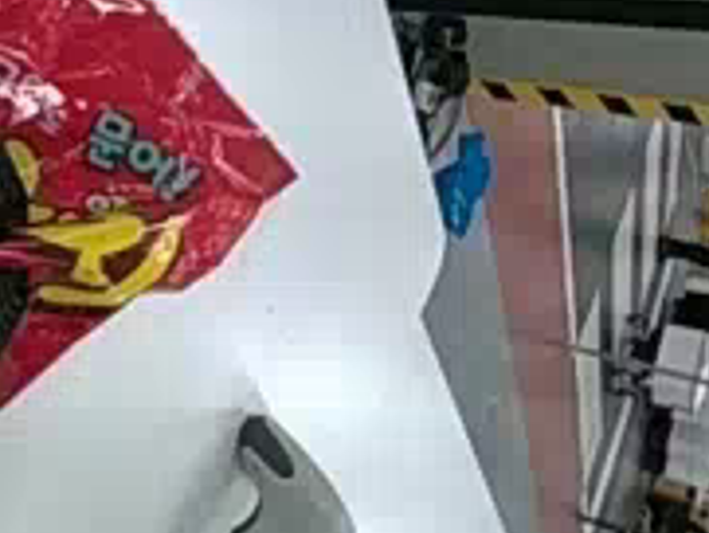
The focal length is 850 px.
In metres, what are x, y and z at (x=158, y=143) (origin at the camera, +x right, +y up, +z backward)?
(-0.062, 0.039, -0.264)

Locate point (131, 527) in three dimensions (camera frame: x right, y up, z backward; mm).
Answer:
(-121, -141, -453)

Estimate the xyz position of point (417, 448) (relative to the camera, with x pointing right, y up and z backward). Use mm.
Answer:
(62, -186, -880)

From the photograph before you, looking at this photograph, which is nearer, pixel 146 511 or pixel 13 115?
pixel 13 115

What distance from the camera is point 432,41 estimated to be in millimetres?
2438

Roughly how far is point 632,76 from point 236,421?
2.238 metres

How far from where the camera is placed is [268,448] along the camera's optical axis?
515mm

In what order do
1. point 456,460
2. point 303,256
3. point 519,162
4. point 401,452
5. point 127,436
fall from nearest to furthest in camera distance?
point 127,436 → point 303,256 → point 401,452 → point 456,460 → point 519,162

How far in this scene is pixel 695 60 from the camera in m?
2.361

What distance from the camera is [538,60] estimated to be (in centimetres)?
258.1

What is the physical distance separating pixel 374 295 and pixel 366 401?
0.098 meters

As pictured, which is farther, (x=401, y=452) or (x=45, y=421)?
(x=401, y=452)

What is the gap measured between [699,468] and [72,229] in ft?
31.761

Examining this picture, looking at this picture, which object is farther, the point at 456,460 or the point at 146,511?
the point at 456,460

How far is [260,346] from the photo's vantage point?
1.759 feet

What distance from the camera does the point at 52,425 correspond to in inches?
15.18

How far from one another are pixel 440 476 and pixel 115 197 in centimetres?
78.0

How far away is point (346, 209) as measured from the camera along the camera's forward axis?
0.605 meters

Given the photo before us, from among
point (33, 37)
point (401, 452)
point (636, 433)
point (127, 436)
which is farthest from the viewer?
point (636, 433)

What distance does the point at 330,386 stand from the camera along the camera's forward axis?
0.646 m

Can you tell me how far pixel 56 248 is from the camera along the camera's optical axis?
0.841 feet

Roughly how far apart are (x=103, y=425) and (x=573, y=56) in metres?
2.354

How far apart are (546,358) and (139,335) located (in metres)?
4.909
